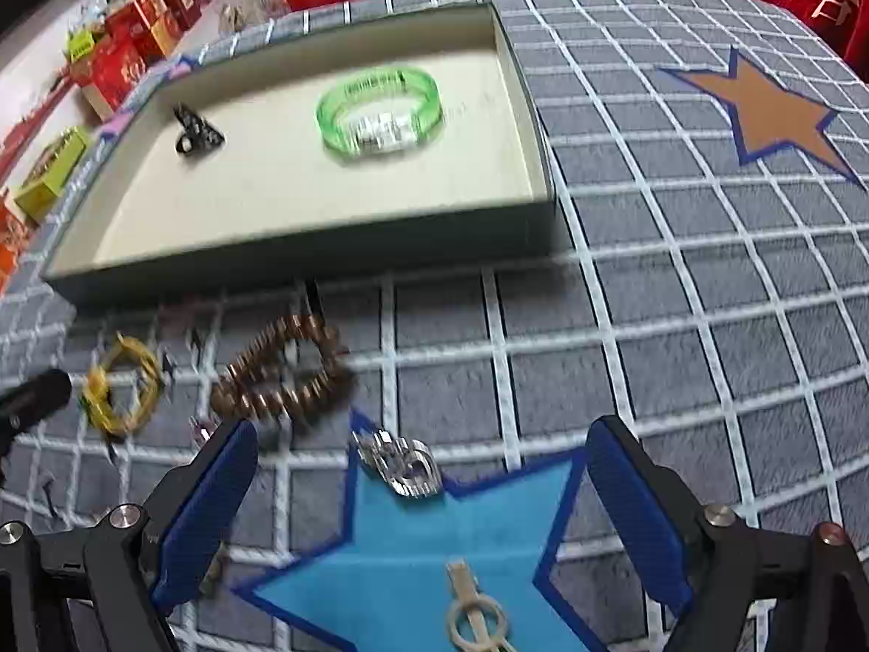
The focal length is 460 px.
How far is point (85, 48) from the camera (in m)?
1.693
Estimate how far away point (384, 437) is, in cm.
16.1
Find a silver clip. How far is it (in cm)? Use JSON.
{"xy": [401, 464], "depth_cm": 15.3}
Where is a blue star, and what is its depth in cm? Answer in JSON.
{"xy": [431, 556], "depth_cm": 13.6}
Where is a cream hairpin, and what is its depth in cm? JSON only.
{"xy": [483, 630], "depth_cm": 11.6}
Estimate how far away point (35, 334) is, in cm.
23.2
